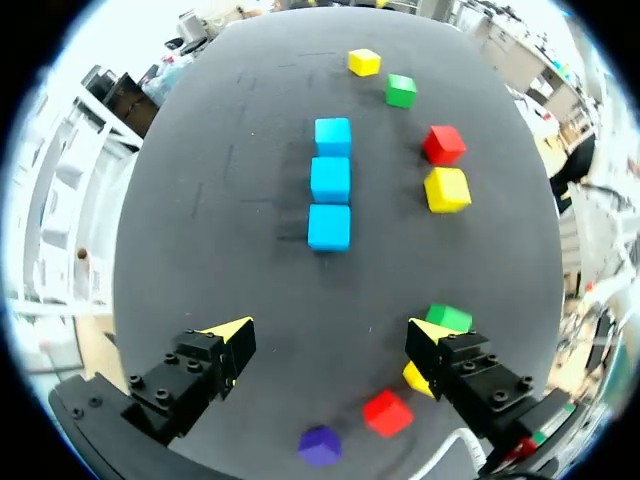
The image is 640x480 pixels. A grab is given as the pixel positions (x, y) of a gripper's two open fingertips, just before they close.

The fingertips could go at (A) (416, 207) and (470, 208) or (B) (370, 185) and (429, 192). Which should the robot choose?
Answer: A

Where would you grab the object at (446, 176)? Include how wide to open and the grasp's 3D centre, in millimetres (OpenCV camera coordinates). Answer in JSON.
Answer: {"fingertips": [[429, 169], [457, 220]], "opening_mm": 56, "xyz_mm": [110, -49, 178]}

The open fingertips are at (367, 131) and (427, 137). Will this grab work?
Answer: No

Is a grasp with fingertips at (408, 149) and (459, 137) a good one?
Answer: Yes

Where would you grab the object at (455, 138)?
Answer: [[420, 151], [461, 160]]

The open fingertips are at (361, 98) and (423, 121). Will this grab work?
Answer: No

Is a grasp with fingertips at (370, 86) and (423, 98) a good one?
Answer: Yes

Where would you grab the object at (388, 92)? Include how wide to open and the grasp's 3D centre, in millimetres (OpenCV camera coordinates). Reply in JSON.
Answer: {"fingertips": [[377, 92], [418, 99]], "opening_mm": 53, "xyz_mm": [84, -184, 202]}

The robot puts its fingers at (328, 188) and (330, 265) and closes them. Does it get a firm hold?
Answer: No

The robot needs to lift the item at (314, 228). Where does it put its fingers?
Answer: [[299, 232], [361, 232]]

